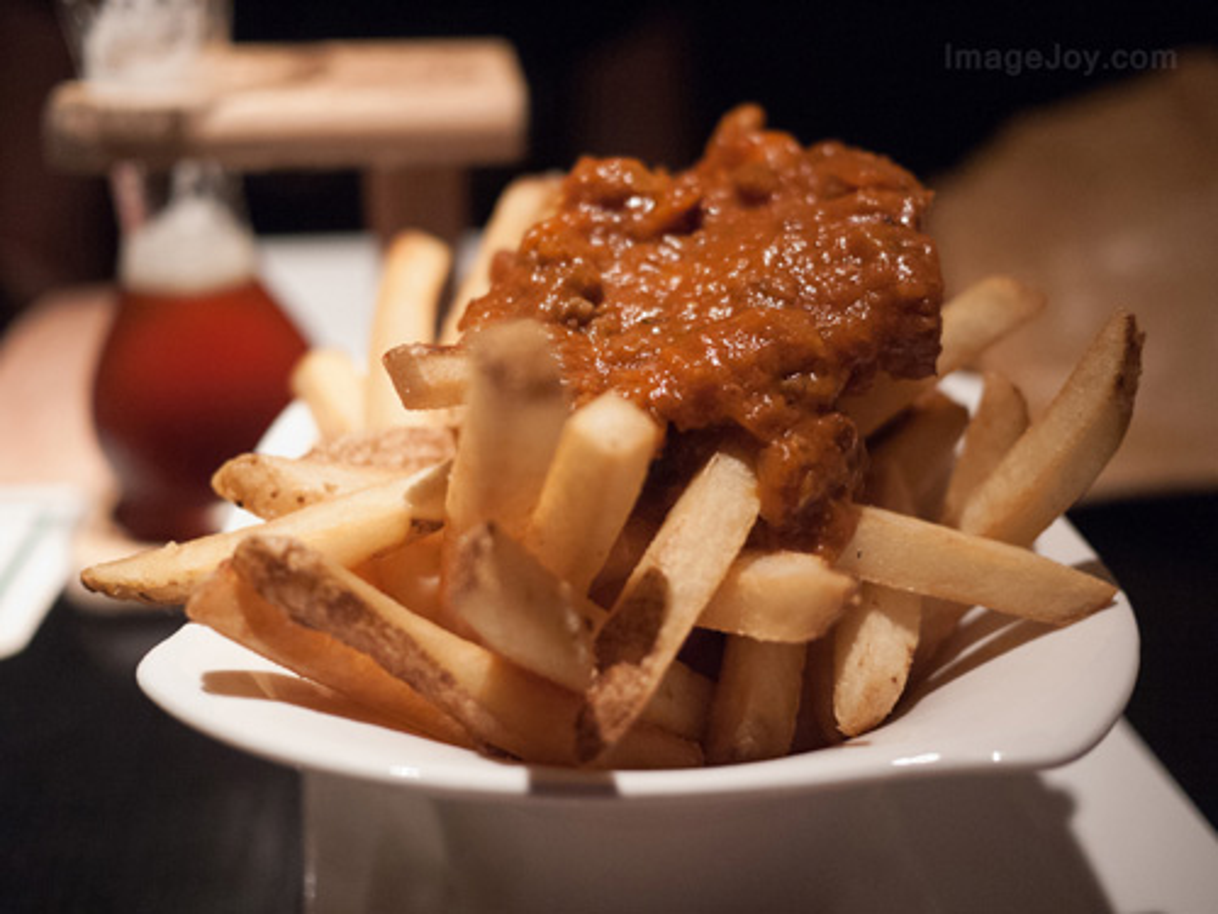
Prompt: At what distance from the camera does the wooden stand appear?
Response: 53.6 centimeters.

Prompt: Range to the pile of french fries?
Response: 32.3 centimeters.

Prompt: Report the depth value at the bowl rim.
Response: 29.2 centimeters.

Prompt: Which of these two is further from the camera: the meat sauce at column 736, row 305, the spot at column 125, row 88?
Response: The spot at column 125, row 88.

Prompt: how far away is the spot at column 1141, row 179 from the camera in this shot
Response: 78.7 centimeters.

